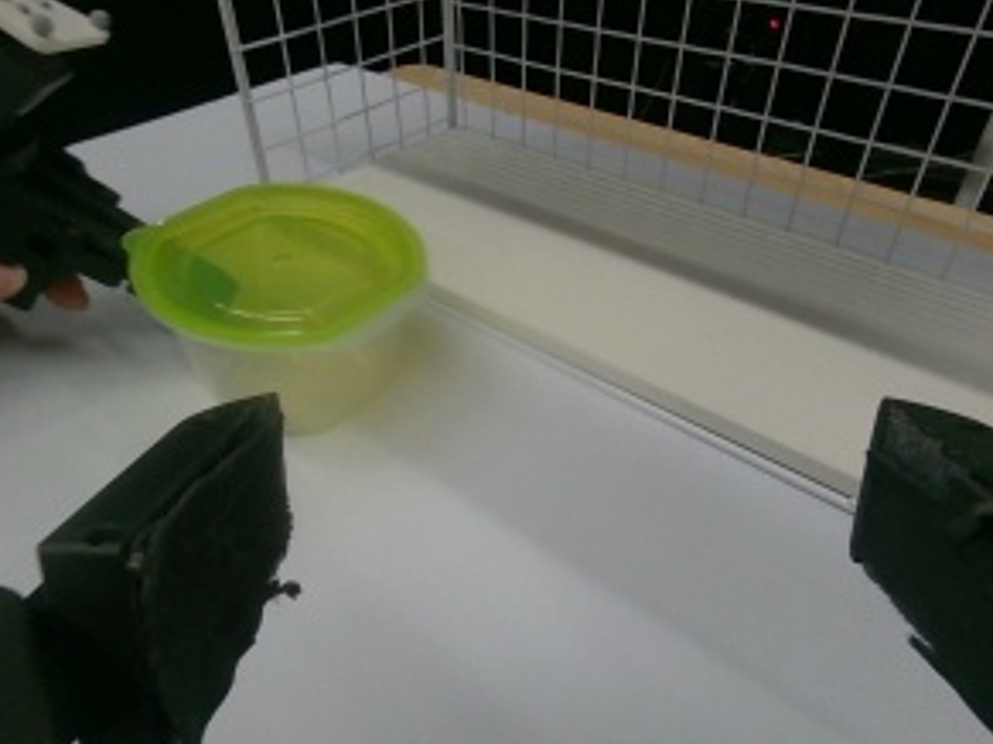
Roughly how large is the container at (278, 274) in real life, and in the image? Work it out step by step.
Actual size ≈ 10.0 cm
Edges: (190, 360), (389, 210)
Size in pixels = √((389 - 190)² + (360 - 210)²) = 249 px
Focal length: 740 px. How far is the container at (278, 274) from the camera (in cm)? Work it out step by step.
Depth = focal length · actual size / size in pixels = 740 · 10.0 / 249 = 29.7 cm
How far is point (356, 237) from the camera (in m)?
0.315
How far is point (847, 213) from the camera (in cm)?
39.5
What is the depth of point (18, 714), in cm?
5.1
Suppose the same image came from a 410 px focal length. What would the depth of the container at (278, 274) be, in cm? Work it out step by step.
Depth = focal length · actual size / size in pixels = 410 · 10.0 / 249 = 16.5 cm
